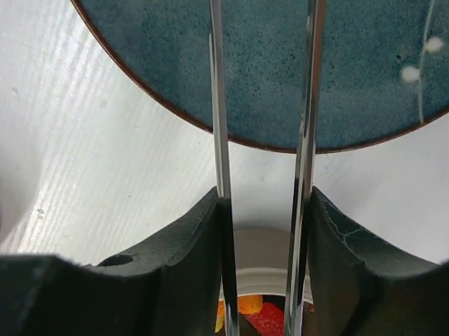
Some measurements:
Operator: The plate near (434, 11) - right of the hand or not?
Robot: Yes.
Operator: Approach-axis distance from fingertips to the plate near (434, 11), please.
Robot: 71 millimetres from the fingertips.
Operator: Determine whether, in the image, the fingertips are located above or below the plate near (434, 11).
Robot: In the image, the fingertips are below the plate near (434, 11).
